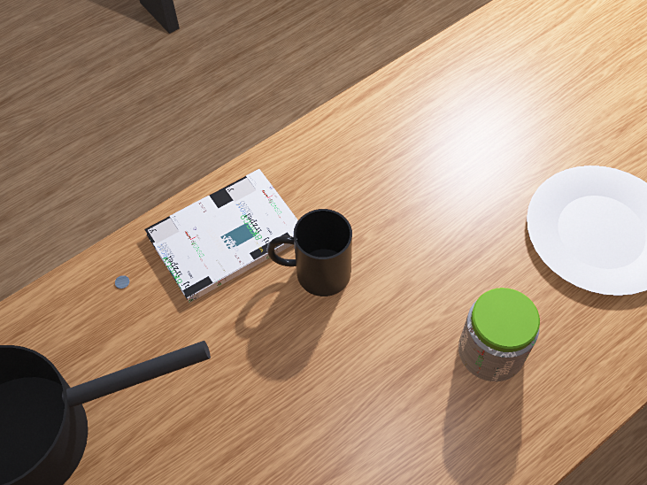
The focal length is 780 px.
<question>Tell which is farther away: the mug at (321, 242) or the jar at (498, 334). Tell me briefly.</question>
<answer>The mug is the more distant one.</answer>
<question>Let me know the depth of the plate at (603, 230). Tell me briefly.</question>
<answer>About 1.093 meters.</answer>
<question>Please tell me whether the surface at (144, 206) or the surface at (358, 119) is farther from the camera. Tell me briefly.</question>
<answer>I'd go with the surface at (144, 206).</answer>
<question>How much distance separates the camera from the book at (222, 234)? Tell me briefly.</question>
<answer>The camera is 1.085 meters from the book at (222, 234).</answer>
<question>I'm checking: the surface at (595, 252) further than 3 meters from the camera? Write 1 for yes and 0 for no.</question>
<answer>0</answer>
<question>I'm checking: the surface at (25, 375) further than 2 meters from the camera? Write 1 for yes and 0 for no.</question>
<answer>0</answer>
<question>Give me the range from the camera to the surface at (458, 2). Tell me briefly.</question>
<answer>Roughly 2.525 meters.</answer>
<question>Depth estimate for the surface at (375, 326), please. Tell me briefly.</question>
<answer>Around 1.029 meters.</answer>
